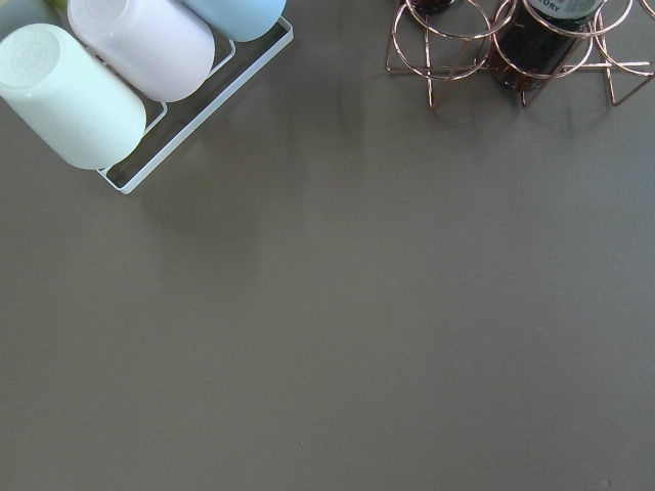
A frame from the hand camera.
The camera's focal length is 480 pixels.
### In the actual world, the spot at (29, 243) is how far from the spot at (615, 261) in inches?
20.7 in

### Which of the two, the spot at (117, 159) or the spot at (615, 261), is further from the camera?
the spot at (615, 261)

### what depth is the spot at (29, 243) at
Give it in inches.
17.0 in

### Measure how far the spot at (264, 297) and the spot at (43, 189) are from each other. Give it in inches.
9.1 in

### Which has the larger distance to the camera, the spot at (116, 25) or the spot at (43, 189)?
the spot at (43, 189)

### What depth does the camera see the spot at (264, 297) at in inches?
16.5 in

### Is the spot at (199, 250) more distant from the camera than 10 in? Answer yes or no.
yes

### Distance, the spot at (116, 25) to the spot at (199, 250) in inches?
7.6 in

